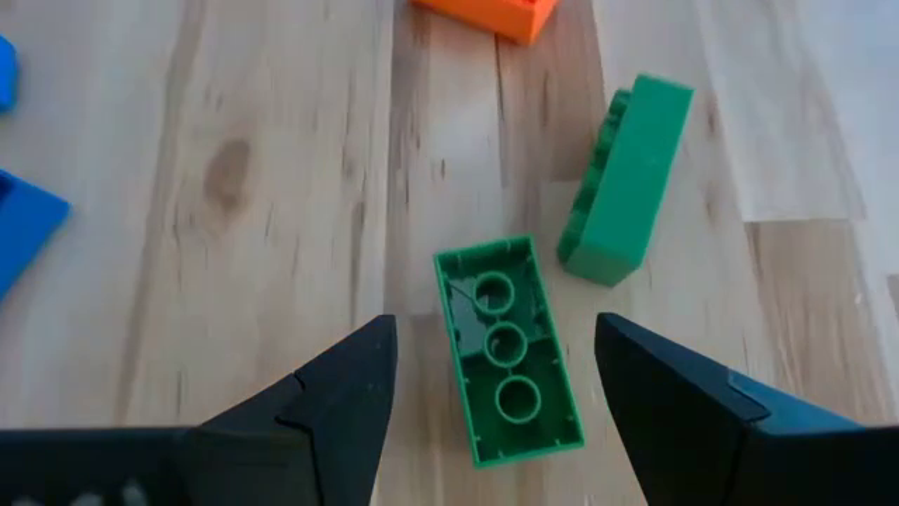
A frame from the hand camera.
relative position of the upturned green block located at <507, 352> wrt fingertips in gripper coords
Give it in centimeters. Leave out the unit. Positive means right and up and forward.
+0.4, -1.9, +2.2
